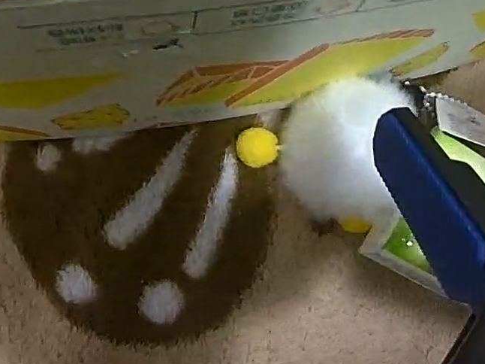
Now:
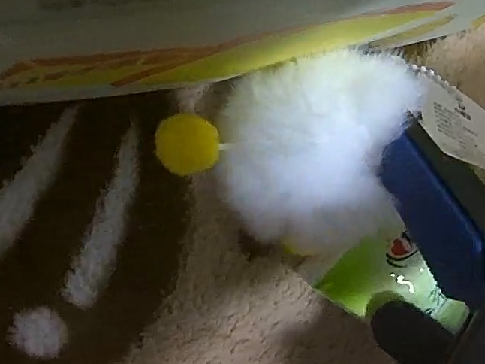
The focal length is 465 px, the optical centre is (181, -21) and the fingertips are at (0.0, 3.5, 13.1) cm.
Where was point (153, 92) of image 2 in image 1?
[245, 117]
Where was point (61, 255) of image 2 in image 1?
[182, 237]
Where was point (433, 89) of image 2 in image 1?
[445, 105]
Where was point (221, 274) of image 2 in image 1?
[299, 247]
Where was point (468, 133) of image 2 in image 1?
[479, 138]
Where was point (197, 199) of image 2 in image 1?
[279, 192]
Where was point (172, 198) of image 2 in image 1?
[260, 191]
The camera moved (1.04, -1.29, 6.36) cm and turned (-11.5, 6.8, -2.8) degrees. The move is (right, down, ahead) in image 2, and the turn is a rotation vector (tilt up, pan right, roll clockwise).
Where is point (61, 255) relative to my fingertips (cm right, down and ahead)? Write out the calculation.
In image 1: (182, 237)
Lens distortion: large, but it mostly cancels out here
With the camera's turn undone = (182, 237) rotated by (11.5, -6.8, 2.8) degrees = (119, 126)
Disparity in y = 126 - 255 = -129 px
Pixels from centre = 126 - (-21) = 147 px
Depth = (focal length * move down - pixels from centre * move ahead) / disparity = (465 * (-1.29) - 147 * 6.36) / (-129) = (-599.85 - 934.92) / (-129) = -1534.77 / (-129) = 11.9 cm
Right of the camera ≈ -3.6 cm
Down from the camera ≈ 8.3 cm
From the fingertips = (right, down, depth) - fingertips = (-3.6, 8.3, 11.9) - (0.0, 3.5, 13.1) = (-3.6, 4.8, -1.2) cm
If I closed now, would that point be between the fingertips? no
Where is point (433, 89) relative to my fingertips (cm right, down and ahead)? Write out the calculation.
In image 1: (445, 105)
Lens distortion: too large to triangulate
Depth ≈ 13.9 cm
Right of the camera ≈ 8.6 cm
Down from the camera ≈ 3.7 cm
From the fingertips = (right, down, depth) - fingertips = (8.6, 3.7, 13.9) - (0.0, 3.5, 13.1) = (8.6, 0.2, 0.8) cm
If I closed now, would that point be between the fingertips? no
